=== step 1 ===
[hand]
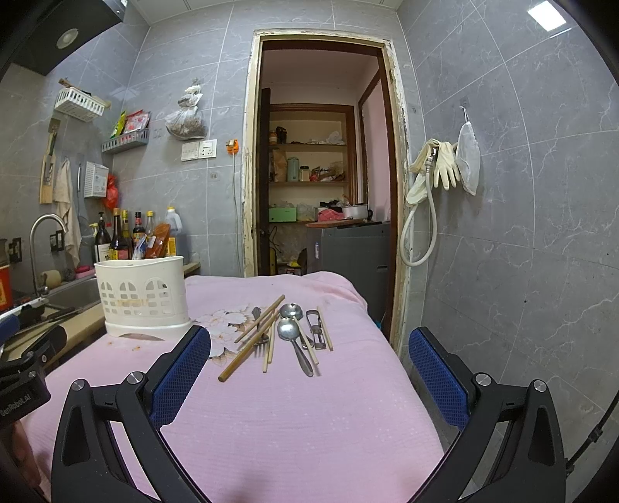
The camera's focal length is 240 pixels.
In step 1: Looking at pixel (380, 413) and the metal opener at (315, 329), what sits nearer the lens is pixel (380, 413).
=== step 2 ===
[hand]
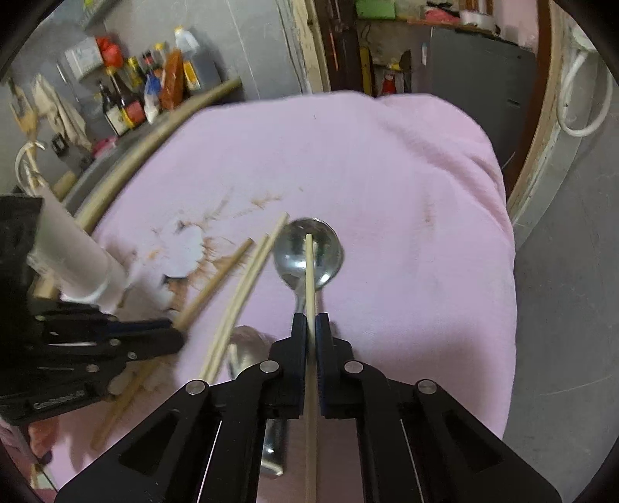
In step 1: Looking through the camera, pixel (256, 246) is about 104.7 cm away.
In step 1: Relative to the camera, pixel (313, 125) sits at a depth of 217.5 cm.
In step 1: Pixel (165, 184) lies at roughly 91.1 cm from the camera.
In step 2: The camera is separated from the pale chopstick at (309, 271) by 13.7 cm.
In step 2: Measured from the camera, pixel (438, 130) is 18.5 cm away.
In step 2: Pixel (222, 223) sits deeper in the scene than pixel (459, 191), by 3.7 cm.
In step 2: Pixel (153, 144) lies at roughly 38.0 cm from the camera.
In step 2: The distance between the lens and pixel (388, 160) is 18.6 cm.
